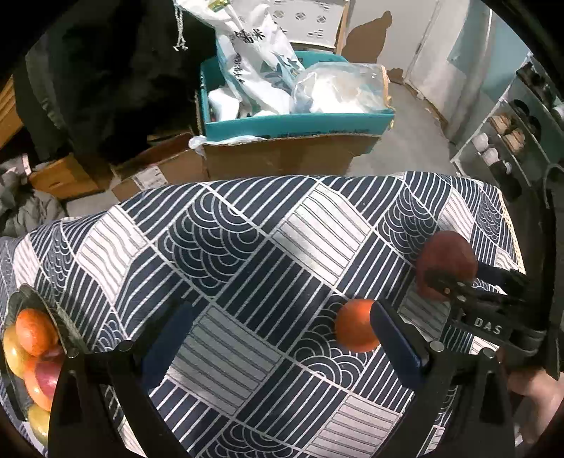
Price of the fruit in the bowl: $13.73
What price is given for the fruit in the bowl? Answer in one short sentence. The price given for the fruit in the bowl is $13.73.
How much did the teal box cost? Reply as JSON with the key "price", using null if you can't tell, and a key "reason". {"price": null, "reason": "I can't tell what the box cost from a photo."}
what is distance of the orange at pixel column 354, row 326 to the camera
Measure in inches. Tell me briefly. That's 5.6 in.
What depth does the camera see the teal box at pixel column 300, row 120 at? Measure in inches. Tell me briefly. The teal box at pixel column 300, row 120 sits about 11.7 in away.
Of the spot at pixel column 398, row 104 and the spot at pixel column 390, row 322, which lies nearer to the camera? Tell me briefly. It's the spot at pixel column 390, row 322.
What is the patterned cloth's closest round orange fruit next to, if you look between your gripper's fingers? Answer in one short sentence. The orange fruit is on the patterned cloth, next to the tip of your right gripper finger.
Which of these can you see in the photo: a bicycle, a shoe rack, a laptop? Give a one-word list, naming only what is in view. Rack
